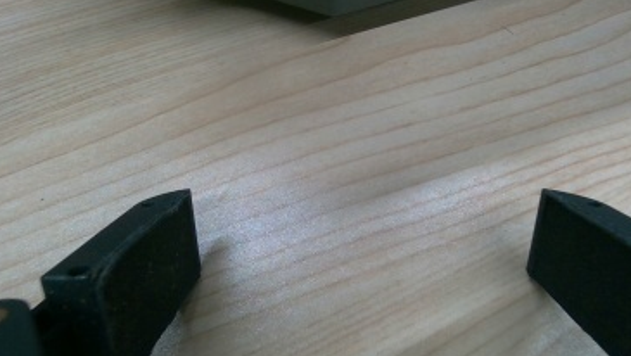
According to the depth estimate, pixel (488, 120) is six inches from the camera.
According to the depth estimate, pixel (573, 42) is seven inches from the camera.
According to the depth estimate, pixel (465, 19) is seven inches from the camera.
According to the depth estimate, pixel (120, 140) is six inches from the camera.
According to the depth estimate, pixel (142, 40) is seven inches from the camera.
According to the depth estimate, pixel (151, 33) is seven inches from the camera.
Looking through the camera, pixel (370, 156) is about six inches away.
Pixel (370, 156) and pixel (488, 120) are two inches apart.
